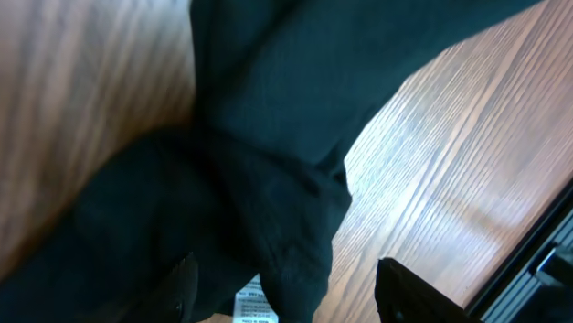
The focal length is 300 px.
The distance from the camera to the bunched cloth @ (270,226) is 5 inches.
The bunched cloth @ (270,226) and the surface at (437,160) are 7 inches apart.
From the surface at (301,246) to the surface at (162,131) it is 4 inches.
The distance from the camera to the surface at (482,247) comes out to 13 inches.
